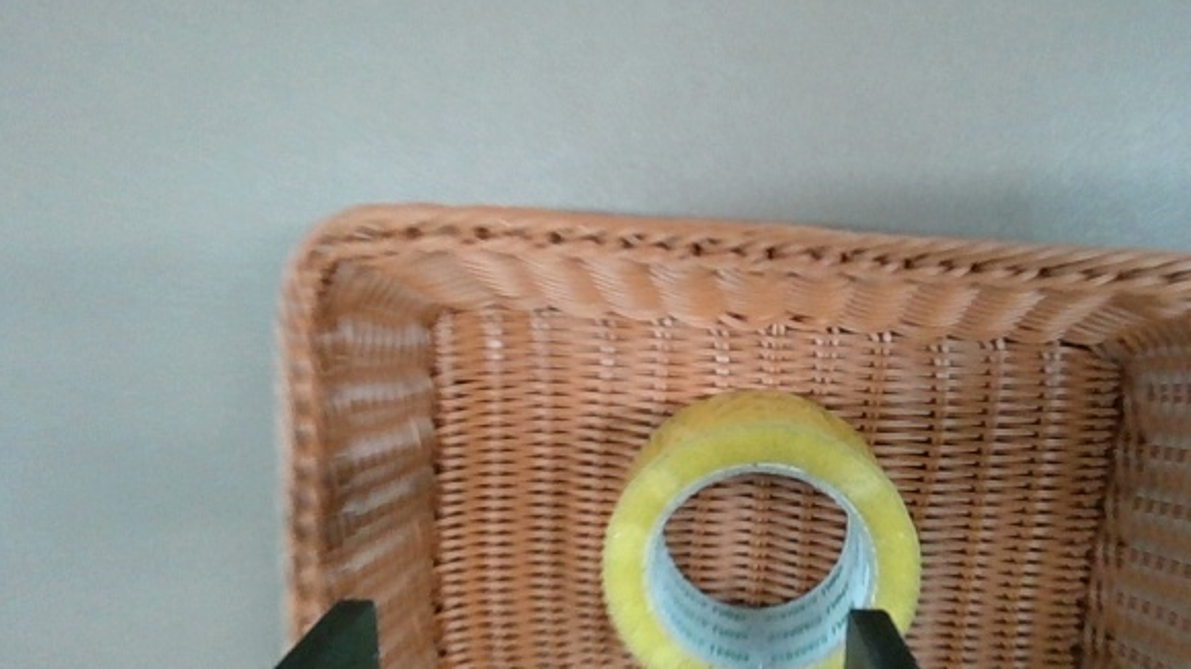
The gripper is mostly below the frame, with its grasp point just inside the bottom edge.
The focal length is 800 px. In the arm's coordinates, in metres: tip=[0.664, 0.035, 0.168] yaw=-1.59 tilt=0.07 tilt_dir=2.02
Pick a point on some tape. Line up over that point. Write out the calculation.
Tape: pixel (764, 661)
Spot straight below the gripper: (655, 489)
Offset right in the picture ≈ 0.038 m
Offset up in the picture ≈ -0.070 m
Picture right, in the arm's axes = (cos(yaw), sin(yaw)) = (cos(-1.59), sin(-1.59)) = (-0.019, -1.000)
Picture up, in the arm's axes = (-sin(yaw), cos(yaw)) = (1.000, -0.019)
Move = offset right · picture right + offset up · picture up = 0.038 · (-0.019, -1.000) + (-0.070) · (1.000, -0.019) = (-0.071, -0.037) m
Goal = tip + move = (0.664, 0.035) + (-0.071, -0.037) = (0.593, -0.002) m
Length of the move = √((-0.071)² + (-0.037)²) = 0.080 m
Lined up before the move (within 0.02 m)? 0.080 ≥ 0.02, so no
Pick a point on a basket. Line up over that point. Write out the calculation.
Basket: pixel (1083, 419)
Spot straight below the gripper: (655, 489)
Offset right in the picture ≈ 0.167 m
Offset up in the picture ≈ 0.014 m
Picture right, in the arm's axes = (cos(yaw), sin(yaw)) = (cos(-1.59), sin(-1.59)) = (-0.019, -1.000)
Picture up, in the arm's axes = (-sin(yaw), cos(yaw)) = (1.000, -0.019)
Move = offset right · picture right + offset up · picture up = 0.167 · (-0.019, -1.000) + 0.014 · (1.000, -0.019) = (0.011, -0.167) m
Goal = tip + move = (0.664, 0.035) + (0.011, -0.167) = (0.675, -0.132) m
Length of the move = √(0.011² + (-0.167)²) = 0.167 m
Lined up before the move (within 0.02 m)? 0.167 ≥ 0.02, so no
